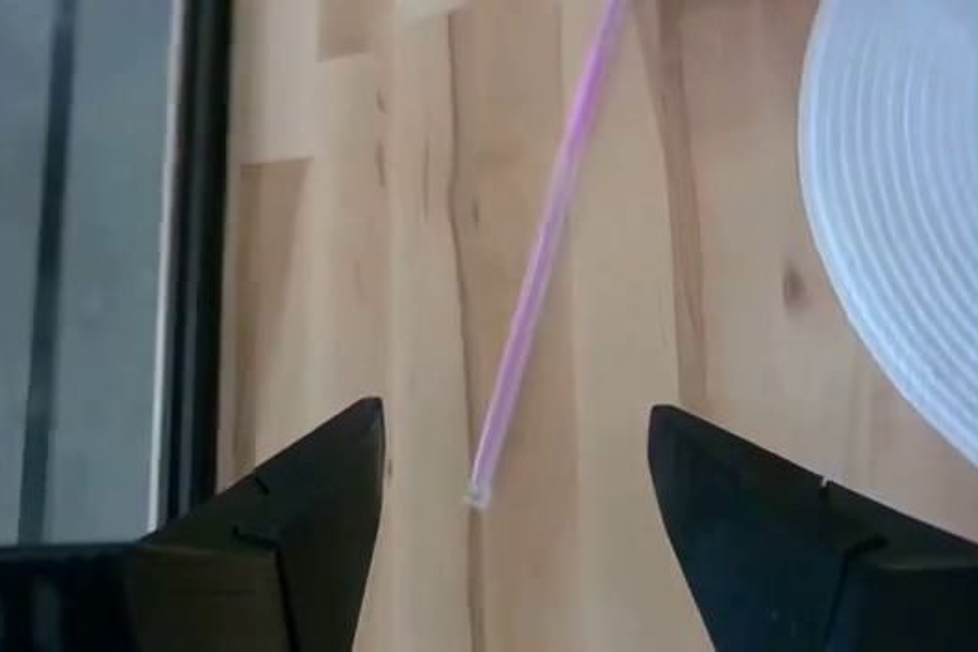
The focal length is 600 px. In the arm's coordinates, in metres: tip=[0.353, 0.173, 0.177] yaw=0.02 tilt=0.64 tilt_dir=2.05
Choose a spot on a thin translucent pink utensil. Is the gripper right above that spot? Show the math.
Thin translucent pink utensil: at (534, 284)
Going straight down, the gripper lands at: (611, 445)
Gap right in the image ≈ -0.031 m
Gap up in the image ≈ 0.074 m
Image right, in the arm's axes = (cos(yaw), sin(yaw)) = (cos(0.02), sin(0.02)) = (1.000, 0.020)
Image up, in the arm's axes = (-sin(yaw), cos(yaw)) = (-0.020, 1.000)
Move = gap right × image right + gap up × image up = -0.031 × (1.000, 0.020) + 0.074 × (-0.020, 1.000) = (-0.032, 0.073) m
Target = tip + move = (0.353, 0.173) + (-0.032, 0.073) = (0.321, 0.246) m
Length of the move = √((-0.032)² + 0.073²) = 0.080 m
Lined up (within 0.02 m)? 0.080 ≥ 0.02, so no
